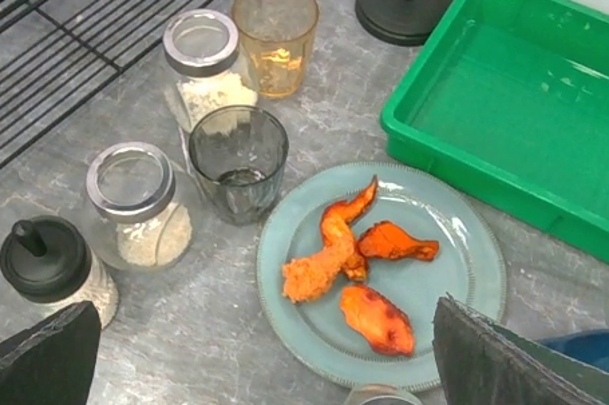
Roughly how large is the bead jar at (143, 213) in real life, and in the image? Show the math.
Physical span ≈ 10.7 cm
Edge pixels: (140, 270), (147, 144)
Span in pixels = sqrt((147 - 140)^2 + (270 - 144)^2) = 126 px
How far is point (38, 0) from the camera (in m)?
0.65
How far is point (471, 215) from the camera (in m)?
0.54
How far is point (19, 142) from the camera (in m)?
0.59
